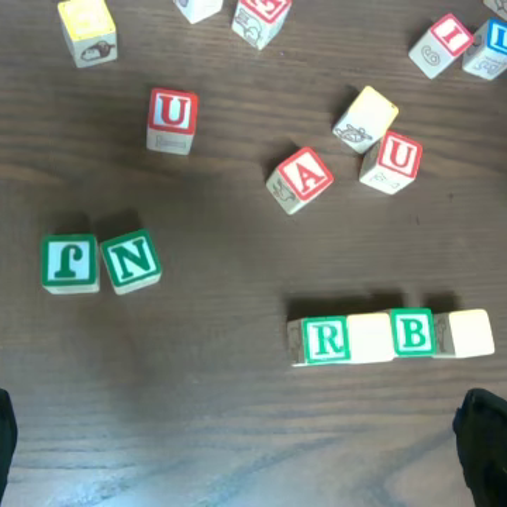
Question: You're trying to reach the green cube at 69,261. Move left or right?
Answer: left

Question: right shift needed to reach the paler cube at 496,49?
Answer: yes

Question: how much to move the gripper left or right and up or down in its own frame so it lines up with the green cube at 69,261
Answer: 92 mm left, 46 mm down

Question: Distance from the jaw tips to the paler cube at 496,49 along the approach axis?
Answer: 328 mm

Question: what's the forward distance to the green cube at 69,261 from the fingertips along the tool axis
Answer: 161 mm

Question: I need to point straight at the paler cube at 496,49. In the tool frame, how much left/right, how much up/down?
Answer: 212 mm right, 59 mm up

